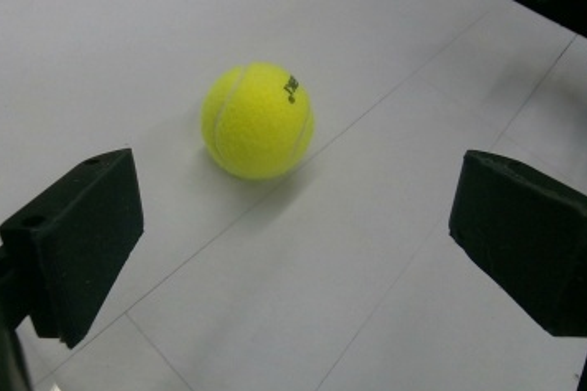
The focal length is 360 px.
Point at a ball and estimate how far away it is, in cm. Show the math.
Pixel: (256, 121)
Endpoints: (258, 63), (258, 179)
Span in the image = 179 − 63 = 116 px
Physical span ≈ 6.3 cm
Distance = focal length × physical span ÷ span in the image = 360 × 6.3 ÷ 116 = 19.6 cm
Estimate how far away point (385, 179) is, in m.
0.26
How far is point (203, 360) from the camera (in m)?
0.17
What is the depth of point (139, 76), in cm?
25.9
